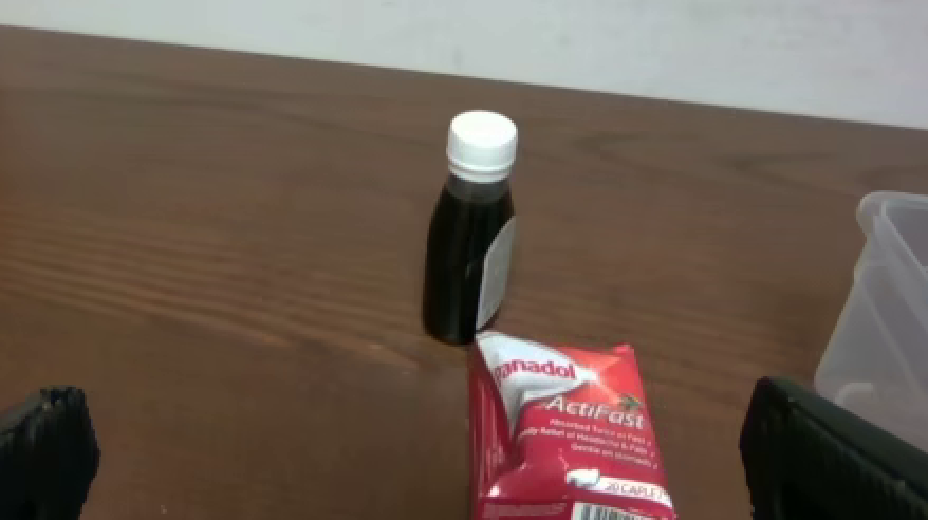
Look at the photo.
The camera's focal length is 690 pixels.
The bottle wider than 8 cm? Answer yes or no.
no
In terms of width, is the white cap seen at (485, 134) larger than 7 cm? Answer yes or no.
no
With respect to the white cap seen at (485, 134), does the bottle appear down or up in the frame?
down
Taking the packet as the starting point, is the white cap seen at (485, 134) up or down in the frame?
up
